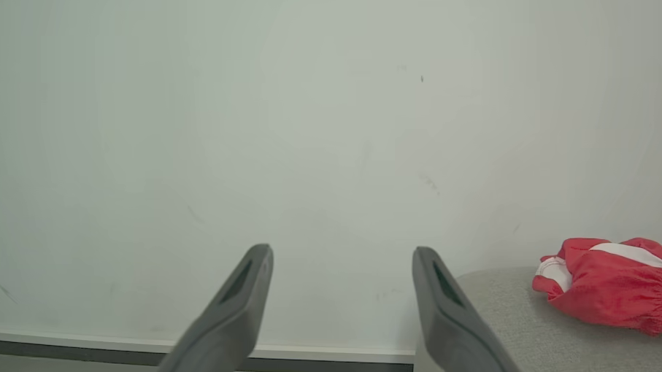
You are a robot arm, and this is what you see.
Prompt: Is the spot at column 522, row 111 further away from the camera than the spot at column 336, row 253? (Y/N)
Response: N

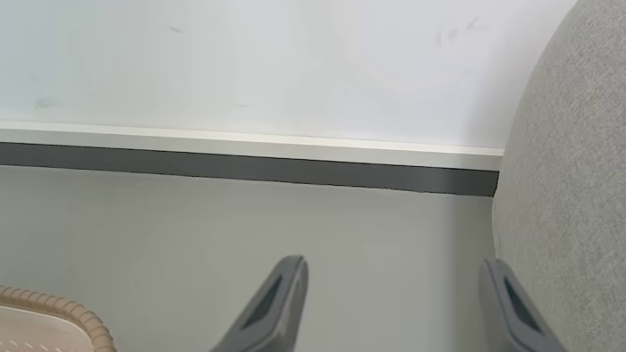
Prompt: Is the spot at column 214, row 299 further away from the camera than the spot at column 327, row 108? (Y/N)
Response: N

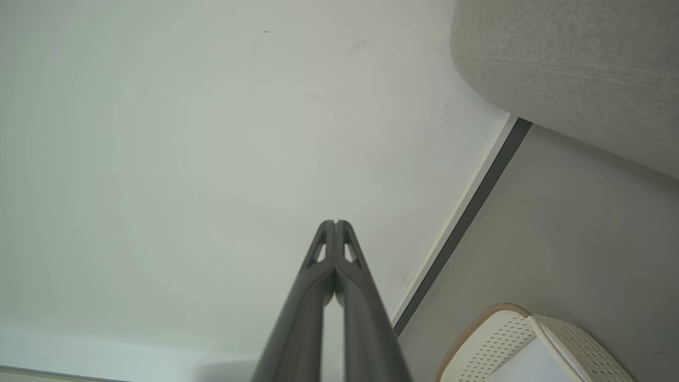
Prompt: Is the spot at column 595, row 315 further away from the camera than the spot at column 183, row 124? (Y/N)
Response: N

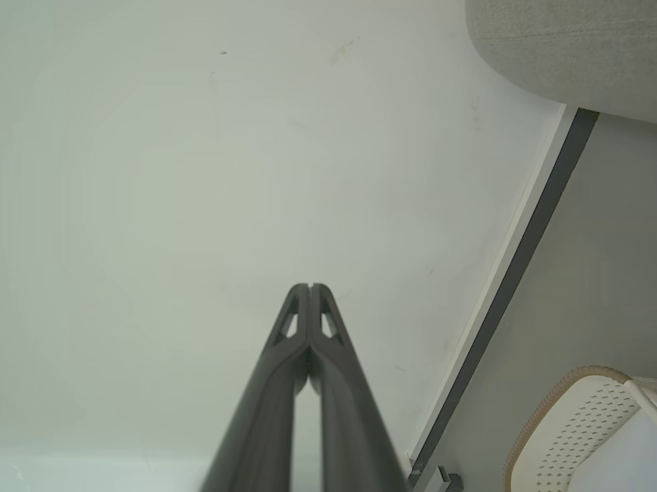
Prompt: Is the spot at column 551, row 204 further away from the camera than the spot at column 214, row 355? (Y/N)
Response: N

